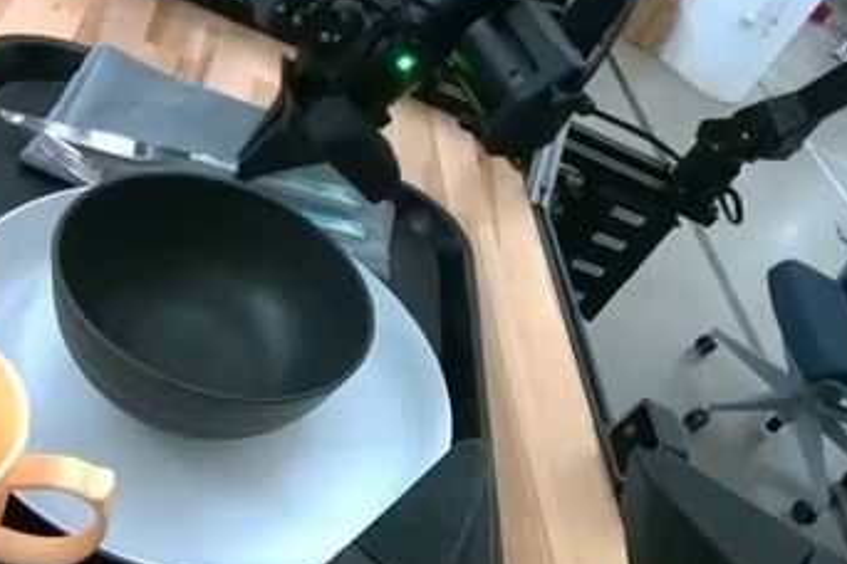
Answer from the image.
Prompt: Teleop check — nudging the hand 30 cm forward, would it still be short of the handle at (43, 473)? (yes/no)
Response: no

Prompt: left or right for the bowl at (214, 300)
Response: Confirmed: left.

Prompt: How far forward, along the gripper's axis, is the bowl from the tips of the jaws in cm?
Response: 32.7 cm.

Prompt: If the gripper were to line up with the handle at (43, 473), would it shift left or right?
Response: Hmm, left.

